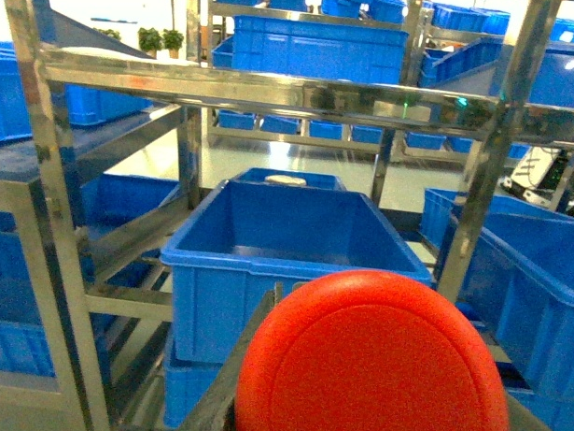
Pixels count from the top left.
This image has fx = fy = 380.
Operator: Can you tell me whether the round red button cap at (371, 357) or the point at (240, 231) is closer to the camera?
Robot: round red button cap at (371, 357)
Operator: Please compute the straight-line distance between the round red button cap at (371, 357) and the point at (476, 183). Give it in centimetres. Number only.
Robot: 56.4
Operator: What's the spatial distance between the point at (105, 389) and the point at (240, 231)? Give it in centimetres. Number only.
Robot: 45.0
